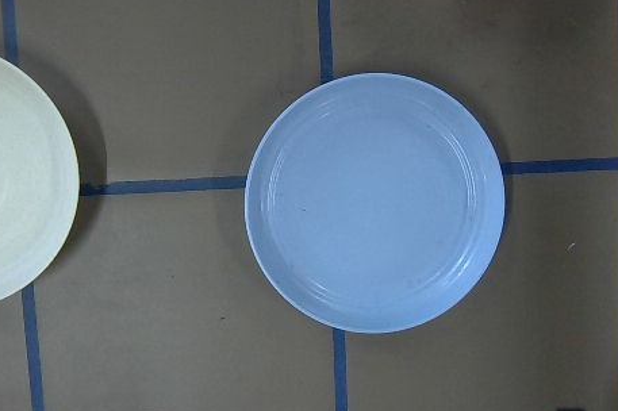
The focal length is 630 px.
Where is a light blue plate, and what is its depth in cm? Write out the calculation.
Position in the image: (376, 183)
Edges: (245, 202), (503, 202)
Size in pixels = 503 - 245 = 258 px
Actual size ≈ 20.1 cm
Depth = focal length * actual size / size in pixels = 630 * 20.1 / 258 = 49.1 cm
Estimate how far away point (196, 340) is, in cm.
51.1
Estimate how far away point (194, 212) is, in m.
0.502
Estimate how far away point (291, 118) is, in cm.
48.3
